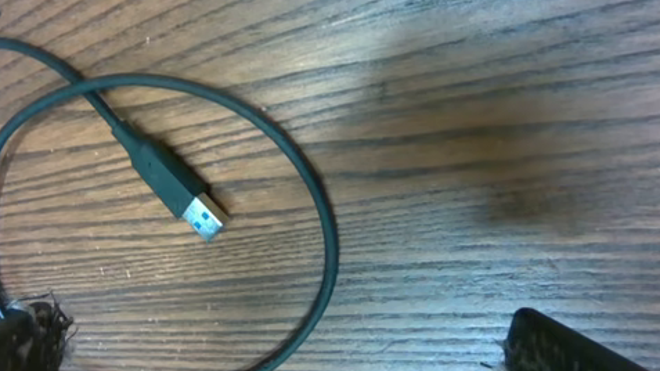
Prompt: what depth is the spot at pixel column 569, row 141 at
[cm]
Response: 12.0

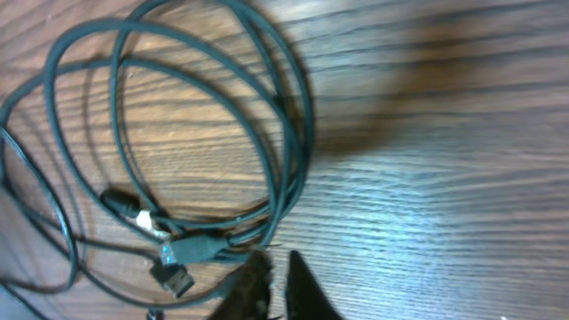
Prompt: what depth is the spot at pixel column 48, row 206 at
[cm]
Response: 20.1

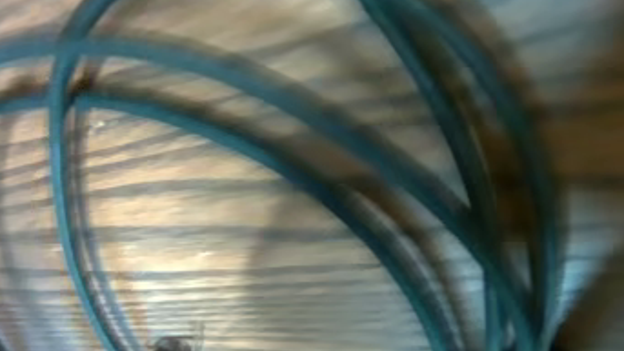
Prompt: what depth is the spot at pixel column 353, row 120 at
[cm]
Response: 8.9

